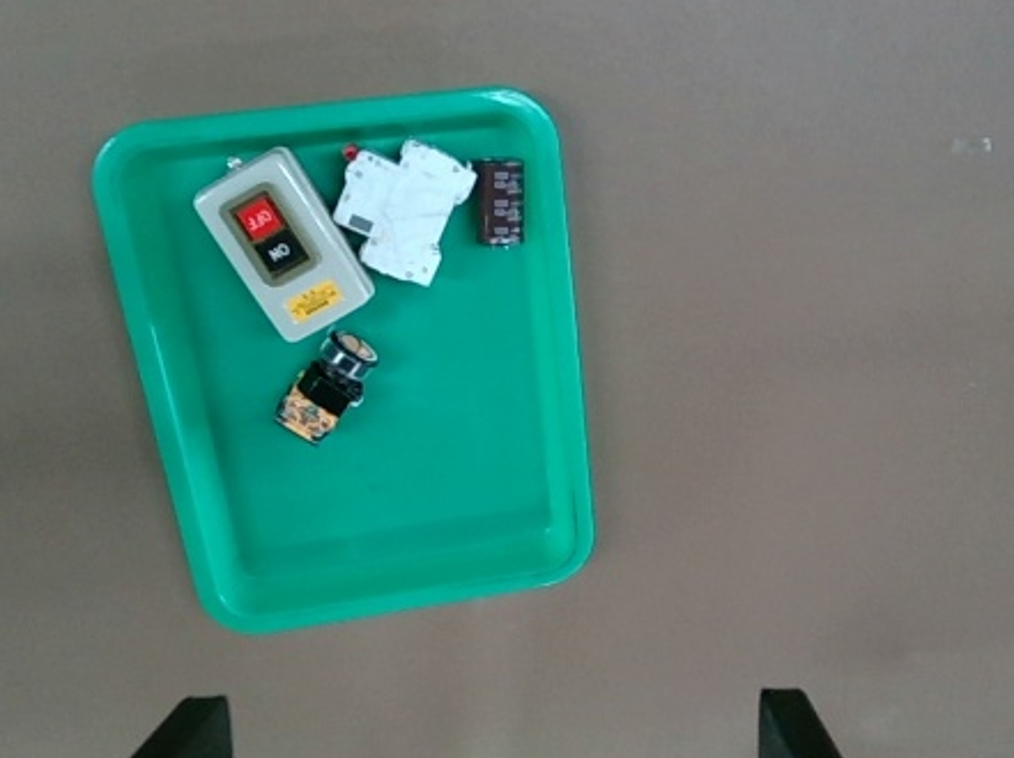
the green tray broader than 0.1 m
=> Yes
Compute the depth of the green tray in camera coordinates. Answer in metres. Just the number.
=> 0.616
